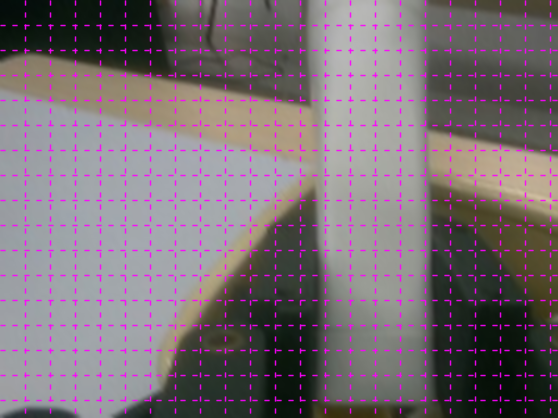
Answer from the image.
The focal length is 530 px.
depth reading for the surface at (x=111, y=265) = 28.8 cm.
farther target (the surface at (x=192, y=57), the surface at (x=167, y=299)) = The surface at (x=192, y=57).
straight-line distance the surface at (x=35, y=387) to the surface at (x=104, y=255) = 8.0 cm.
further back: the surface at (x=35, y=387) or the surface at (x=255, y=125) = The surface at (x=255, y=125).
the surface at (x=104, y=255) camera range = 29.4 cm.
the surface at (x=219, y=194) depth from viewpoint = 32.5 cm.
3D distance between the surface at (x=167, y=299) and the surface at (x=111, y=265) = 4.4 cm.
